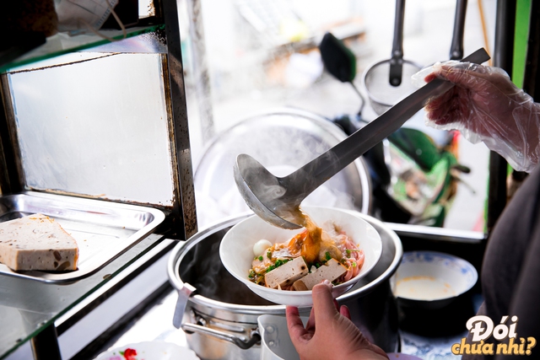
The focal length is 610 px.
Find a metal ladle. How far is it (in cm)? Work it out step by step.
Pixel: (330, 162)
Opposite edges: (249, 205), (487, 58)
Apparent size = sqrt((487 - 249)^2 + (205 - 58)^2) = 280 px
Actual size: about 36.1 cm
Depth = focal length * actual size / apparent size = 610 * 36.1 / 280 = 78.6 cm
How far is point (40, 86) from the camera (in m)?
0.780
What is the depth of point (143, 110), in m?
0.747
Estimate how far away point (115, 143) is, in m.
0.772
